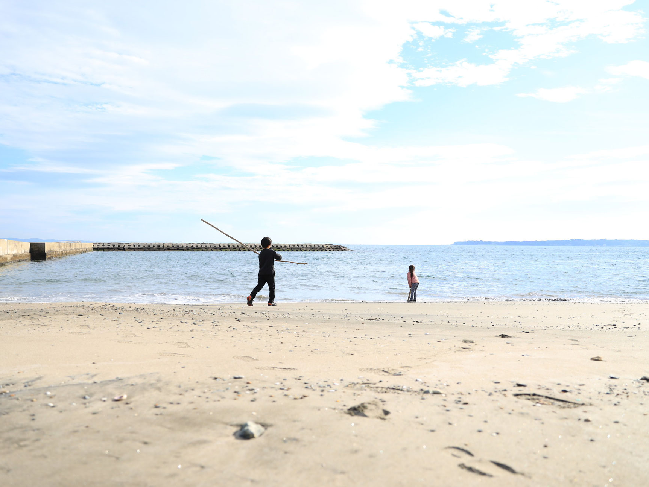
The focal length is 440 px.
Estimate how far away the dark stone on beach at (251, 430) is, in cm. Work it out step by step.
Endpoints: (234, 434), (265, 427)
Actual size ≈ 22.7 cm
Size in pixels = sqrt((265 - 234)^2 + (434 - 427)^2) = 32 px
Depth = focal length * actual size / size in pixels = 440 * 22.7 / 32 = 312.1 cm
